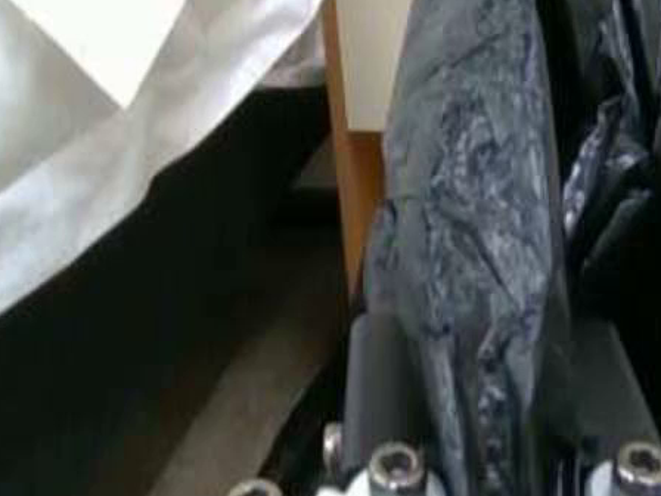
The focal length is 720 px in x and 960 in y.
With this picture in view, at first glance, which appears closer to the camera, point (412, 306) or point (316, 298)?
point (412, 306)

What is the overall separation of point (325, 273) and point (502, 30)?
879mm

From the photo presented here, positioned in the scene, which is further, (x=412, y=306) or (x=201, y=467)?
(x=201, y=467)

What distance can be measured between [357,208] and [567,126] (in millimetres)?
494

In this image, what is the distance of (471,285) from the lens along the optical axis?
0.103m

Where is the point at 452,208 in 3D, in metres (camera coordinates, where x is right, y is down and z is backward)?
(0.019, -0.004, -0.109)

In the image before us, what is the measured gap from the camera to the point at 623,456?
0.089m

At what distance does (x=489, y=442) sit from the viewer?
9.4 centimetres

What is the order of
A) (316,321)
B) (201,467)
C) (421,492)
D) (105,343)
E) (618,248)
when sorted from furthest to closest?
1. (316,321)
2. (201,467)
3. (105,343)
4. (618,248)
5. (421,492)

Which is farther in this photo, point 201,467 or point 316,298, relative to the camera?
point 316,298

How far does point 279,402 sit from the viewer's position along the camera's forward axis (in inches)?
32.21

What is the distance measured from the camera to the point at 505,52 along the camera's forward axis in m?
0.114

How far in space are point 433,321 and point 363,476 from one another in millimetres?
20

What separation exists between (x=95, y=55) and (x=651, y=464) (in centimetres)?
25.9

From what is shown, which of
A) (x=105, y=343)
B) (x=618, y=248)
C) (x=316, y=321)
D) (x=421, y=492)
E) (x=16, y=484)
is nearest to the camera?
(x=421, y=492)

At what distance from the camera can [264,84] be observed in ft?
2.021

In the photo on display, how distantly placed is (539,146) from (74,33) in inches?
9.09

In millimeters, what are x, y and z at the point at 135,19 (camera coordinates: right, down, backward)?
(-79, -69, -307)

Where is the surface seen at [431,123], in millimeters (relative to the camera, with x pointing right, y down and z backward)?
(17, -15, -118)

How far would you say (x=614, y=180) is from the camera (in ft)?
0.390

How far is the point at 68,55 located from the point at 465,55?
8.43 inches

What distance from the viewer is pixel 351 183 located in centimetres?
61.2

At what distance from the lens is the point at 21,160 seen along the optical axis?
30.8 cm
